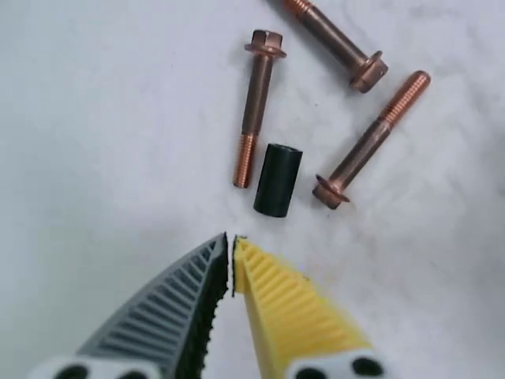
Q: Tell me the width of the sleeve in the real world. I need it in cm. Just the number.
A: 1.7
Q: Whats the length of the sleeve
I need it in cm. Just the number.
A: 3.5
